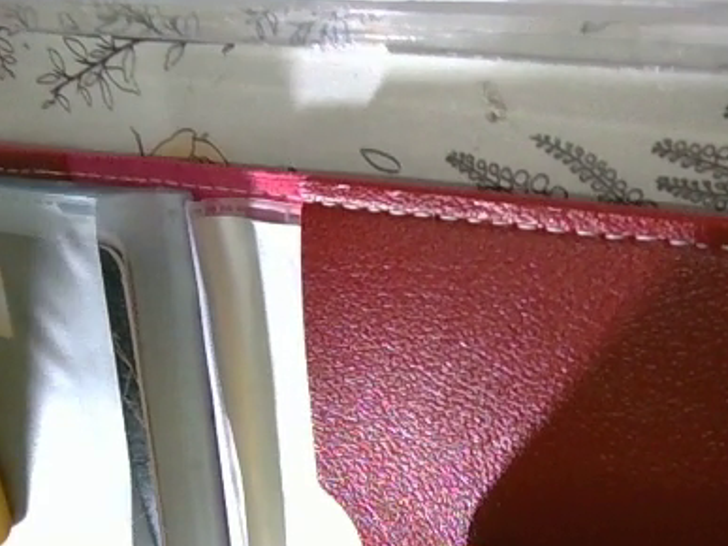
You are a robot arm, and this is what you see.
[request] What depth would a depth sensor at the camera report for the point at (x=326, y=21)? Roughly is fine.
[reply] 9 centimetres
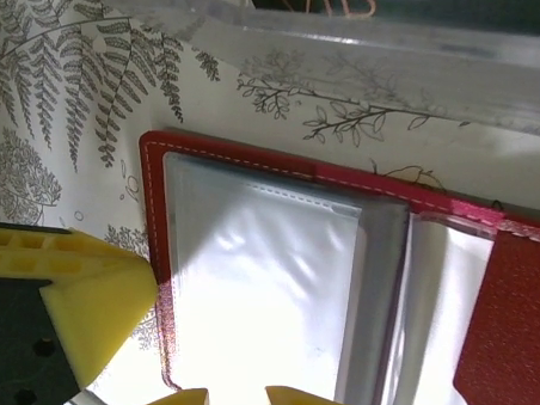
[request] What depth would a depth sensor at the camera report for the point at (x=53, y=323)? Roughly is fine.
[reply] 12 centimetres
